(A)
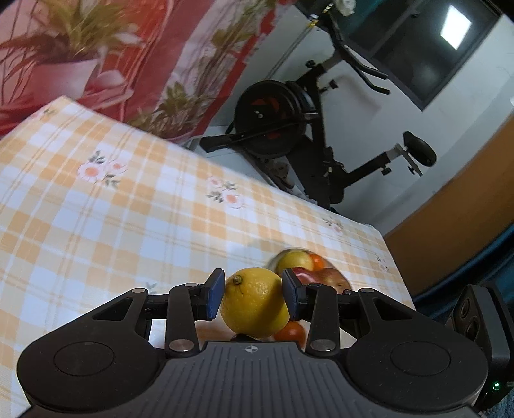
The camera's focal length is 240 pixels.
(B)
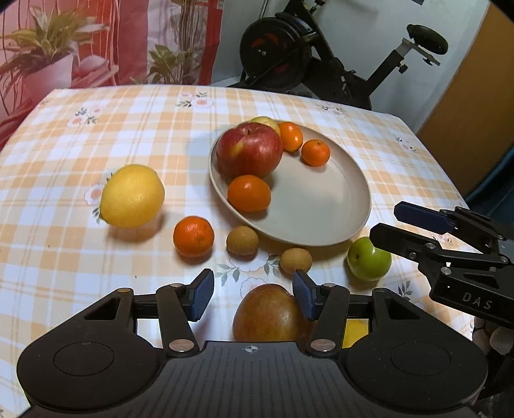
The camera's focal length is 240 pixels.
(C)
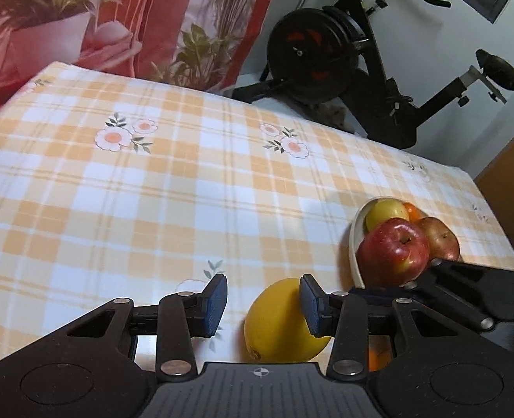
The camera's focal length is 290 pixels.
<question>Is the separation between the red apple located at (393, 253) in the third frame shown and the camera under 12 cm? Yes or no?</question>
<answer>no</answer>
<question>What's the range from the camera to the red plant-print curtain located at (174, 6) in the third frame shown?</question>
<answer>48.7 cm</answer>
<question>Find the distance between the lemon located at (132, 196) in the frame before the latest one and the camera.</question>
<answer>18.0 cm</answer>
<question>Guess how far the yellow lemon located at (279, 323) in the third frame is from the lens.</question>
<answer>14.8 cm</answer>
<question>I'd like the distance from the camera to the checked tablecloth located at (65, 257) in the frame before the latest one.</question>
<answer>17.8 cm</answer>
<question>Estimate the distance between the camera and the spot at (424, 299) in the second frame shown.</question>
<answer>22.8 cm</answer>
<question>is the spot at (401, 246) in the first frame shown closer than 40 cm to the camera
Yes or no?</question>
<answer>no</answer>
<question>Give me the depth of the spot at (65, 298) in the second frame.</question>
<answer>15.9 cm</answer>
